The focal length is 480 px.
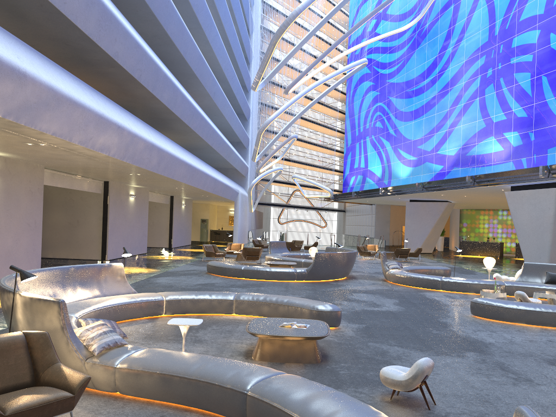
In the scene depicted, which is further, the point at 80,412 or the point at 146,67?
the point at 146,67

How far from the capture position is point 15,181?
13852 millimetres

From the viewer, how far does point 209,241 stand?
4341 centimetres

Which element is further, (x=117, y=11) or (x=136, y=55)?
(x=136, y=55)

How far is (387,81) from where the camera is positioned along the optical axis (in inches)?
1494

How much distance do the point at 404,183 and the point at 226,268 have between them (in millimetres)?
22198

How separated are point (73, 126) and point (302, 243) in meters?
24.1

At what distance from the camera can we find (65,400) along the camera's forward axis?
4.00 metres

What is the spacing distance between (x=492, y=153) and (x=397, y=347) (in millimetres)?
21517

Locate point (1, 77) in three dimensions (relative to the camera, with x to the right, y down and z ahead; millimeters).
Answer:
(-4301, -2294, 7482)

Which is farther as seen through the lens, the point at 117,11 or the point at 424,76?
the point at 424,76

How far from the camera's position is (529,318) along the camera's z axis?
9.55 m

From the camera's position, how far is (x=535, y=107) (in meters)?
23.1

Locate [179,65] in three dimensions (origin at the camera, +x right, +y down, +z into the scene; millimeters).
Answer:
(-4644, -7559, 22804)

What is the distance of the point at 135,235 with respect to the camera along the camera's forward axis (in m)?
24.3

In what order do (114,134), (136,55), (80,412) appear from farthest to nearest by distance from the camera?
(136,55) > (114,134) > (80,412)

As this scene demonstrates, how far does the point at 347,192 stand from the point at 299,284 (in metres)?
26.9

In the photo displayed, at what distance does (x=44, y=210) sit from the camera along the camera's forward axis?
20920 millimetres

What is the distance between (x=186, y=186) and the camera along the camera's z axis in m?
22.6

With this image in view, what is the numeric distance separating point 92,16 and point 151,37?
30.2 feet

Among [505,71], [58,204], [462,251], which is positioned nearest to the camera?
[58,204]

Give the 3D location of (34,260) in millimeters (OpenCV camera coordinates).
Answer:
(-7596, 1104, 15010)

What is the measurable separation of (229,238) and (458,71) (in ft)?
75.3
